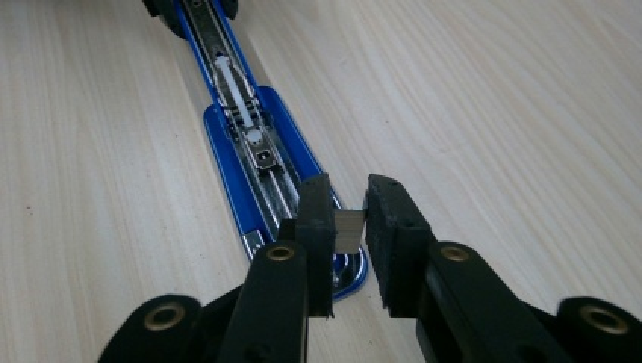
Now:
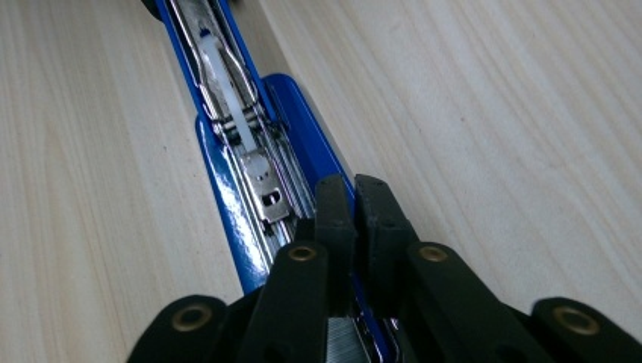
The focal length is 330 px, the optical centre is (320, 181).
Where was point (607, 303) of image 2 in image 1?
[476, 233]
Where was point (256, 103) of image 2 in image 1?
[254, 98]
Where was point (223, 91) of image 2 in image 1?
[230, 90]
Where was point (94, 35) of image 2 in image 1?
[122, 55]
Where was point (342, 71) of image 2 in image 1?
[308, 88]
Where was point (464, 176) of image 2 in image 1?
[388, 156]
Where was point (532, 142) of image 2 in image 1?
[430, 136]
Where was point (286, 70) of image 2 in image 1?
[270, 84]
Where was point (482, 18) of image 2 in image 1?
[398, 61]
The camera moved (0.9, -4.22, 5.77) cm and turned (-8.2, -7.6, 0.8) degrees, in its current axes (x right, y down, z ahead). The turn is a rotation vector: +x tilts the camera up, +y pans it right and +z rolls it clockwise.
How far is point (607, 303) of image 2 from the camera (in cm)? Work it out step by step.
In image 1: (476, 233)
Lens distortion: small
Without the rotation = (476, 233) rotated by (8.2, 7.6, -0.8) degrees = (532, 185)
Disparity in y = 185 - 303 = -118 px
Pixels from centre = 185 - 181 = 4 px
Depth = (focal length * move down - pixels from centre * move ahead) / disparity = (330 * (-4.22) - 4 * 5.77) / (-118) = (-1392.6 - 23.08) / (-118) = -1415.68 / (-118) = 12.0 cm
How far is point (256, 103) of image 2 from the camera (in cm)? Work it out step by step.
In image 1: (254, 98)
Lens distortion: small
Without the rotation = (254, 98) rotated by (8.2, 7.6, -0.8) degrees = (295, 48)
Disparity in y = 48 - 103 = -55 px
Pixels from centre = 48 - 181 = -133 px
Depth = (focal length * move down - pixels from centre * move ahead) / disparity = (330 * (-4.22) - (-133) * 5.77) / (-55) = (-1392.6 - (-767.41)) / (-55) = -625.19 / (-55) = 11.4 cm
